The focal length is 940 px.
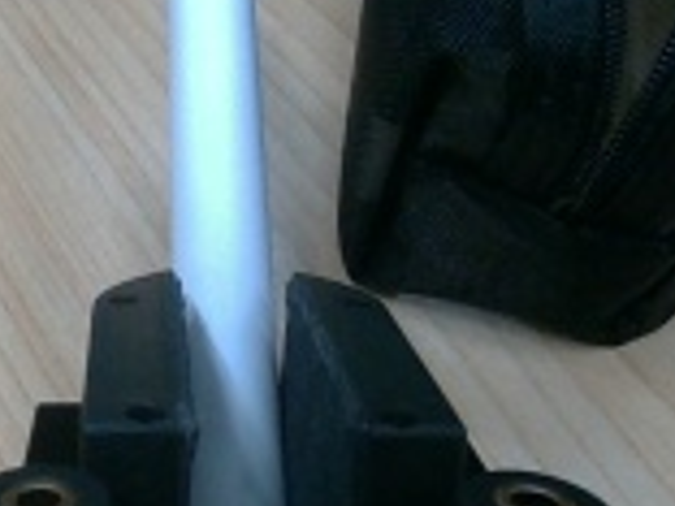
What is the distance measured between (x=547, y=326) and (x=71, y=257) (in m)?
0.085

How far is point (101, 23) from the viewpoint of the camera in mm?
207

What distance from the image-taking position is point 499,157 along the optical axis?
141 mm

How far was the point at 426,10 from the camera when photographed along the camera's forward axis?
135mm

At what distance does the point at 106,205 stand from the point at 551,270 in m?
0.080

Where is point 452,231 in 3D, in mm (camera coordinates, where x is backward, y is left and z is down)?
(-155, -17, -3)

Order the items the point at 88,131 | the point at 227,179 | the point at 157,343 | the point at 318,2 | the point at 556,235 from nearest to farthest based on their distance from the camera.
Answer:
the point at 157,343, the point at 227,179, the point at 556,235, the point at 88,131, the point at 318,2

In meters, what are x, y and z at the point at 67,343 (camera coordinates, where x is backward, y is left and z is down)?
(-0.158, 0.047, 0.016)

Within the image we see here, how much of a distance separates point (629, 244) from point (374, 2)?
5.2cm

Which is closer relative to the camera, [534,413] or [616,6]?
[616,6]

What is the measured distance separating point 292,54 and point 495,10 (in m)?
0.087

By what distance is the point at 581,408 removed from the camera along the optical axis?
16.8 centimetres

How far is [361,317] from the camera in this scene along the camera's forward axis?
9.5 centimetres

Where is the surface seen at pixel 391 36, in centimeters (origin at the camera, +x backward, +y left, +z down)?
(-14.0, -0.7, -3.1)

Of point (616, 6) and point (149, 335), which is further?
point (616, 6)

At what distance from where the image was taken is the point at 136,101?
0.638ft

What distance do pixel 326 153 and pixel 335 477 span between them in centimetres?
12.1

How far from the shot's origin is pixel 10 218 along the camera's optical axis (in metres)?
0.172

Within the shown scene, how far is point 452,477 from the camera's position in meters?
0.076

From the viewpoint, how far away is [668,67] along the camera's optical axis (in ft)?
0.432

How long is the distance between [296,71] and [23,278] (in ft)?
0.251

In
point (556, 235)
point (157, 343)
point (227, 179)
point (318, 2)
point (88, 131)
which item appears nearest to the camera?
point (157, 343)

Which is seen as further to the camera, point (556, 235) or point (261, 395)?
point (556, 235)
